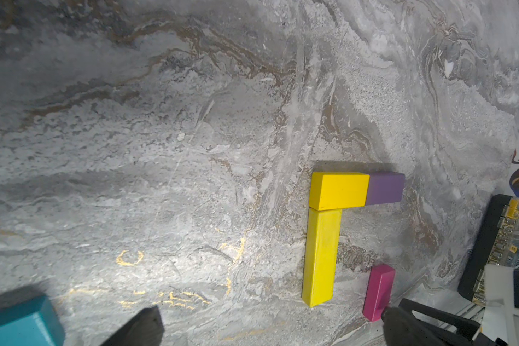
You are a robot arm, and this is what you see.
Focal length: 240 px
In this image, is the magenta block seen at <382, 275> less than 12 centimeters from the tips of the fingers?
no
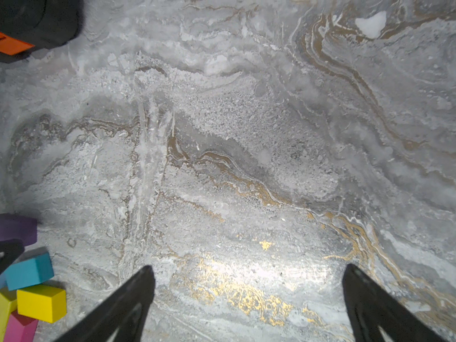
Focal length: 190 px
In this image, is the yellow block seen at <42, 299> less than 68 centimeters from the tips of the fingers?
yes
